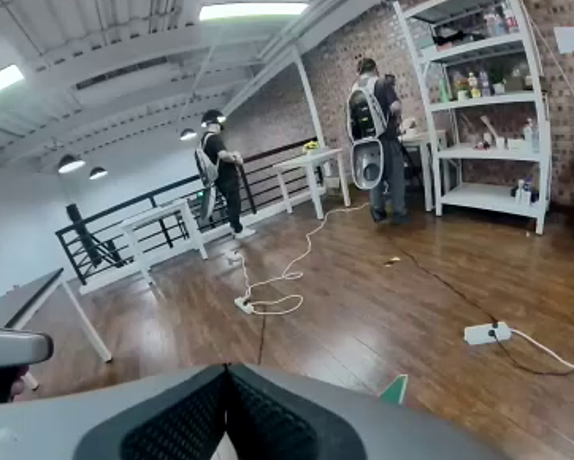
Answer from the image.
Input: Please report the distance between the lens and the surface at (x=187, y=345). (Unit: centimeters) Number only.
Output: 131.7
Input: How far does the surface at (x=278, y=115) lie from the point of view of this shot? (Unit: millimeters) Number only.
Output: 4406
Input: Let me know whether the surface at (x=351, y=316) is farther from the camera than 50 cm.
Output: Yes.
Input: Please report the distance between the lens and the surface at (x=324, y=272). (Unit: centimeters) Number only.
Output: 181.7
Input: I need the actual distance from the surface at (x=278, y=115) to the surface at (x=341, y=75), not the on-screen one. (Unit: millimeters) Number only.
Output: 1672
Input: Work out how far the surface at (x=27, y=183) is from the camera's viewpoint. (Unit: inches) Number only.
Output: 130.2
